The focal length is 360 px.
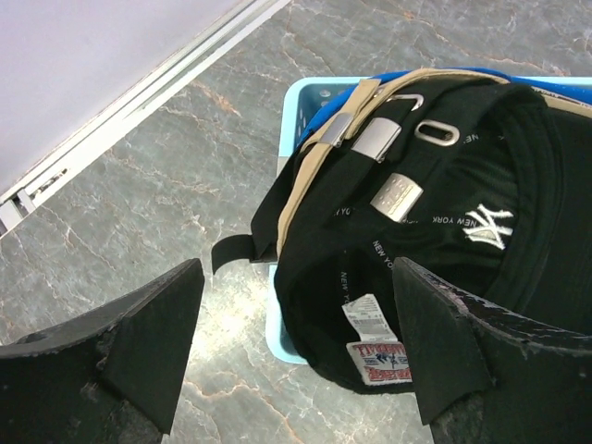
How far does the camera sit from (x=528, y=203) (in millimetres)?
259

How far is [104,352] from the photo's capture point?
2.89 inches

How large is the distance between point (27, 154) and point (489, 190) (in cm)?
48.6

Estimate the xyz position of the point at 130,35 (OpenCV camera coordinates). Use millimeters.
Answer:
(-184, -200, 384)

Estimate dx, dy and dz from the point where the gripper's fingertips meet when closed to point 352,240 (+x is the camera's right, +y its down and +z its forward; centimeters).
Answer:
(2.7, -1.0, 2.8)

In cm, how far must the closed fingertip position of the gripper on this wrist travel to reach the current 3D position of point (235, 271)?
20.3

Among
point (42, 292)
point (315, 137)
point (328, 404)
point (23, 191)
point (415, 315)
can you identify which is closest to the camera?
point (415, 315)

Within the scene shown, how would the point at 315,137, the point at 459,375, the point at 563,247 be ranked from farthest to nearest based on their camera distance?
the point at 563,247
the point at 315,137
the point at 459,375

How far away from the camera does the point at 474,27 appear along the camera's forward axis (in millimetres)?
357

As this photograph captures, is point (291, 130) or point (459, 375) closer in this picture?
point (459, 375)

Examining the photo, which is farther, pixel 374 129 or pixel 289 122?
pixel 289 122

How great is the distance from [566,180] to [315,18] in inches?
11.17

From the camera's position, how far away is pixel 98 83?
40.3cm

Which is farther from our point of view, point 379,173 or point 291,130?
point 291,130

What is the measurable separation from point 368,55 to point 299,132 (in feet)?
0.472

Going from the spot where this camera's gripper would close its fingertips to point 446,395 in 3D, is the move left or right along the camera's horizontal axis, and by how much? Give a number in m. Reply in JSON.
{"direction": "right", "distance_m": 0.040}

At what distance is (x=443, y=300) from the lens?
0.318ft

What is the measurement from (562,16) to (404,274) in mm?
378

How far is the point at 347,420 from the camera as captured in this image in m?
0.307

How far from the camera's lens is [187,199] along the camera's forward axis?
35.9 centimetres

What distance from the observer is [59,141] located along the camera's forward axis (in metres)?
0.416

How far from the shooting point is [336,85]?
0.278 metres

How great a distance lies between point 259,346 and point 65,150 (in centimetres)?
31.1

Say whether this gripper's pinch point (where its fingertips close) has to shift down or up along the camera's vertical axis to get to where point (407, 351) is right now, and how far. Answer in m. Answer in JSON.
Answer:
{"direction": "down", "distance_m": 0.027}

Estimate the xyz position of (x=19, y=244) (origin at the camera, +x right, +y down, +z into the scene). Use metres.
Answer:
(-0.294, 0.024, 0.372)

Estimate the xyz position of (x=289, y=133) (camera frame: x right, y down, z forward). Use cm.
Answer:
(-1.0, -6.6, 27.3)

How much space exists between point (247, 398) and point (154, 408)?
0.806ft
